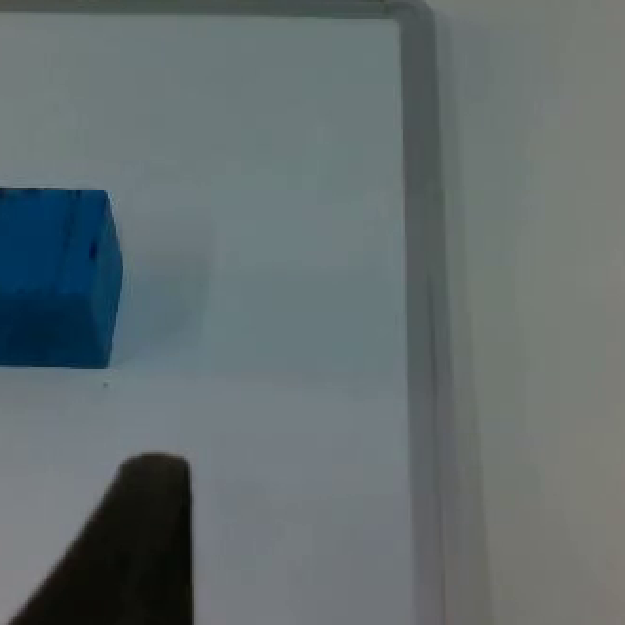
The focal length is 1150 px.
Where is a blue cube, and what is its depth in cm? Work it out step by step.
Location: (40, 274)
Edges: (39, 190), (39, 365)
Span in the image = 365 - 190 = 175 px
Real span ≈ 6.7 cm
Distance from the camera = focal length × real span / span in the image = 1150 × 6.7 / 175 = 44.0 cm
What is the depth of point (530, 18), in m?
0.569
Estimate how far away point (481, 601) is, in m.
0.384
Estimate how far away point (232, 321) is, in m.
0.458
